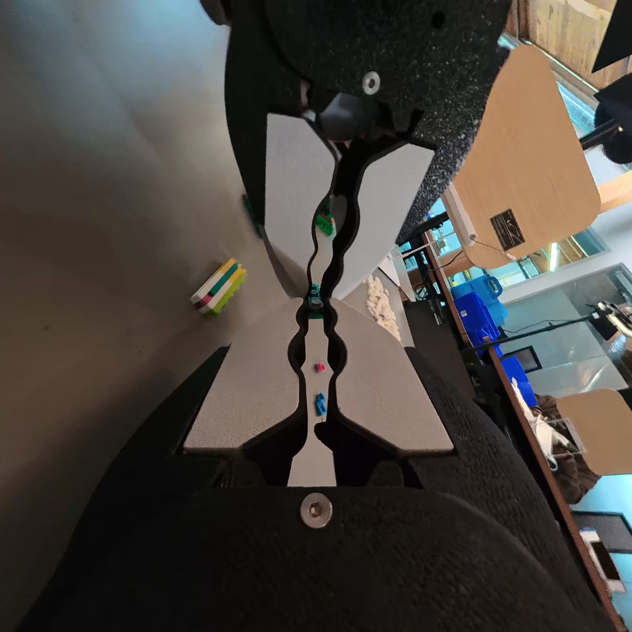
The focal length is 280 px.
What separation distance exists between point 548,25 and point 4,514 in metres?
7.010

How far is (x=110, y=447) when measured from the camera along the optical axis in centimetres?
9.3

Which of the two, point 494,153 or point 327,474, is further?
point 494,153

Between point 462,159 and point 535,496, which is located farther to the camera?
point 462,159

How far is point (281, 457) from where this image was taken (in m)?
0.073

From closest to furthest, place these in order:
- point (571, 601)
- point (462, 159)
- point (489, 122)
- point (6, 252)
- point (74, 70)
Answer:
point (571, 601)
point (6, 252)
point (462, 159)
point (74, 70)
point (489, 122)

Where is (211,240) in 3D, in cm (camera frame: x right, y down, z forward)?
(-6.4, -4.7, 17.0)

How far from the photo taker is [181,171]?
0.563 feet

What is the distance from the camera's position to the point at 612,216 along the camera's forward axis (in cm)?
325.0

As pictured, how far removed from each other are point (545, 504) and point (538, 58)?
2.355 ft

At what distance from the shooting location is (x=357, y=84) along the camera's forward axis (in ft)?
0.295

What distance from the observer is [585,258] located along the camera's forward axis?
3.287 m

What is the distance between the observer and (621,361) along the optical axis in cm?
297.0

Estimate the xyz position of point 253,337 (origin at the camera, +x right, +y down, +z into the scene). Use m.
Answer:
(-0.023, 0.008, 0.100)

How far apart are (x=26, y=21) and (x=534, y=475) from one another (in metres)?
1.946

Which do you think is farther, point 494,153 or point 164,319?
point 494,153

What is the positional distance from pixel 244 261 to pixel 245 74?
0.367 ft

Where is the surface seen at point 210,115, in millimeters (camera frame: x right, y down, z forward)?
(-85, -161, 224)

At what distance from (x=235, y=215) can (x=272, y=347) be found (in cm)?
14.2

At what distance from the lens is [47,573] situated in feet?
0.236

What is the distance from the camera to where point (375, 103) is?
11.0cm

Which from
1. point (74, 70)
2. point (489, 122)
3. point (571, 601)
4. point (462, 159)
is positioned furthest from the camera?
point (489, 122)

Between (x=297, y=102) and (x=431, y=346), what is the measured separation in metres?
0.619
